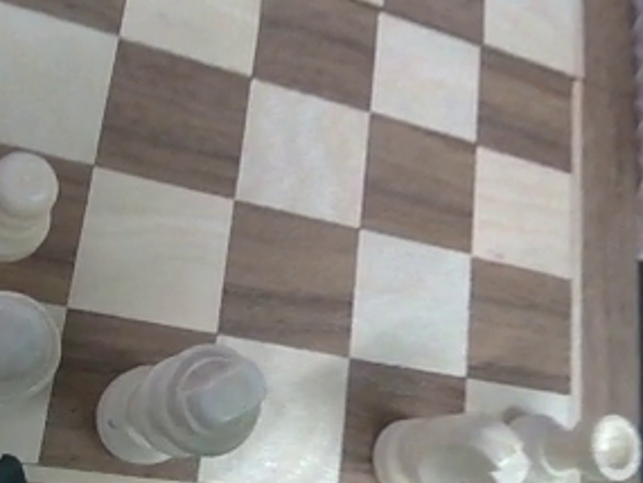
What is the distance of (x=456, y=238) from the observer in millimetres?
213

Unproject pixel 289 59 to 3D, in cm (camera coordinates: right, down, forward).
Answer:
(-0.7, -4.2, 20.5)

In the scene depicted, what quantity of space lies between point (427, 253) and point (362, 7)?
6.3cm

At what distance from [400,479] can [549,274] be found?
70 millimetres

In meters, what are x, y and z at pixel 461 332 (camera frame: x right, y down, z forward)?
(0.033, 0.021, 0.208)

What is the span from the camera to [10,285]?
0.550 feet

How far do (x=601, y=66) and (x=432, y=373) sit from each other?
0.352 ft

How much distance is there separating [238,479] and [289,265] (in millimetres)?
46

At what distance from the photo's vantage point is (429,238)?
0.689 ft

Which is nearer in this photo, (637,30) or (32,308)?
(32,308)

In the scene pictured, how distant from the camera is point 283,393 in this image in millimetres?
186

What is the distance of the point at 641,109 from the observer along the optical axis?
0.250 metres

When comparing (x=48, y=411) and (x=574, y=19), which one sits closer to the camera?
(x=48, y=411)

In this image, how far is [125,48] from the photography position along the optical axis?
188 millimetres

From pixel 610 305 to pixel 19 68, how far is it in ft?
0.504

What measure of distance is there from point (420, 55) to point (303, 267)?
0.217 feet

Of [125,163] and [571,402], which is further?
[571,402]

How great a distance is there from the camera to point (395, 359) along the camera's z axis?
0.199 metres

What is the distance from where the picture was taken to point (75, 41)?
0.604ft

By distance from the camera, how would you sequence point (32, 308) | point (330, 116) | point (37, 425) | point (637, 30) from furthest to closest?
point (637, 30) → point (330, 116) → point (37, 425) → point (32, 308)

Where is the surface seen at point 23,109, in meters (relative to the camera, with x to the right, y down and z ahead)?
(-0.059, -0.026, 0.176)

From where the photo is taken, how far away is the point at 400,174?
21.0cm

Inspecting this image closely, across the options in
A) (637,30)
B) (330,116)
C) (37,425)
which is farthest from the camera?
(637,30)
